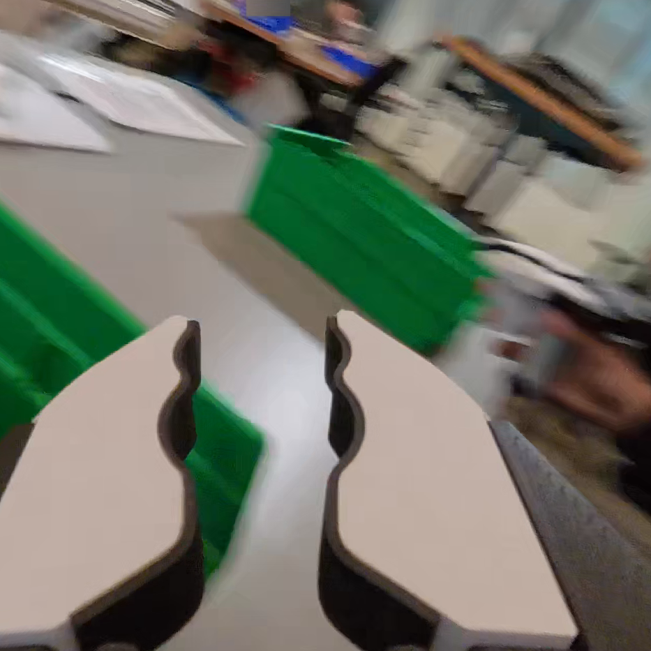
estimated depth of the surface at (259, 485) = 12.5in.
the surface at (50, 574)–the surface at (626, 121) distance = 82.6in.
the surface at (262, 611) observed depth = 9.8in.
